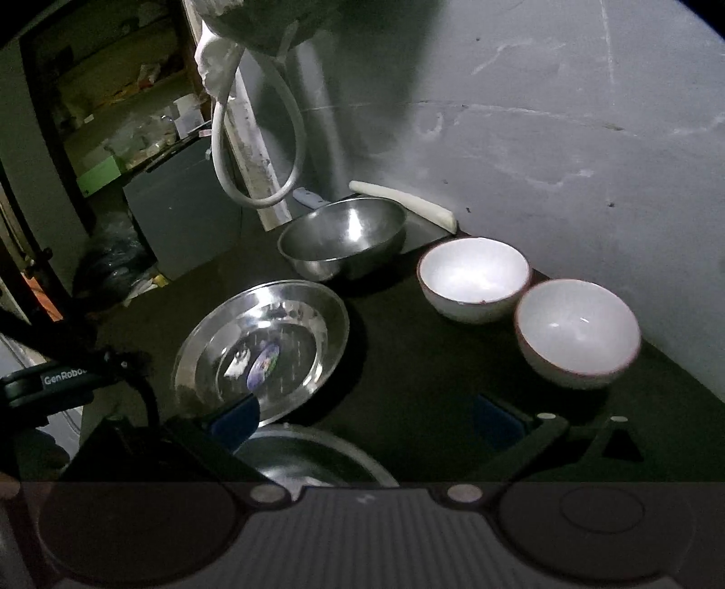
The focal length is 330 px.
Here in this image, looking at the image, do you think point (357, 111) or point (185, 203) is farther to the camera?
point (185, 203)

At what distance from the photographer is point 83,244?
1333mm

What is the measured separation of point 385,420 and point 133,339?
339 millimetres

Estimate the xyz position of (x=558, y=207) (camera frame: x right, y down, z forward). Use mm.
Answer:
(153, -86, 228)

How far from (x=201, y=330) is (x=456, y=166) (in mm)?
298

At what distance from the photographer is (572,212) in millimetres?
218

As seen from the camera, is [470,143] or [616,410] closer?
[616,410]

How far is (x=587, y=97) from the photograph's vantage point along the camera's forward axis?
0.15 meters

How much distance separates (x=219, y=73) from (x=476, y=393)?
1.696ft

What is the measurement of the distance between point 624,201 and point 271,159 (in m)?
0.65

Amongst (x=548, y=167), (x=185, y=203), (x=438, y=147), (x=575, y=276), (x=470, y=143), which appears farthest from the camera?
(x=185, y=203)

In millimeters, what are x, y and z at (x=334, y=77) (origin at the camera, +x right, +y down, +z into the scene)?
(-48, -354, 408)

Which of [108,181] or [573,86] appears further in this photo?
[108,181]

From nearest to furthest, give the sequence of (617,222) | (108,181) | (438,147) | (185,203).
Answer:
1. (617,222)
2. (438,147)
3. (185,203)
4. (108,181)

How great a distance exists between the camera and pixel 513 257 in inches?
9.59

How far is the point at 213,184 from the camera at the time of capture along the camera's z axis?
2.930 ft

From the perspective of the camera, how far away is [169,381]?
27.9cm

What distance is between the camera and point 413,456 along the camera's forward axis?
7.25 inches

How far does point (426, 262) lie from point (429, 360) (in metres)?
0.08

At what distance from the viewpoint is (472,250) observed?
0.873ft

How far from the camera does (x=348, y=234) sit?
13.62 inches

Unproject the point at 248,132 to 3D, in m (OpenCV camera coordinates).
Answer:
(-0.242, -0.375, 0.588)

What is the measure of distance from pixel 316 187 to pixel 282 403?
58.9cm
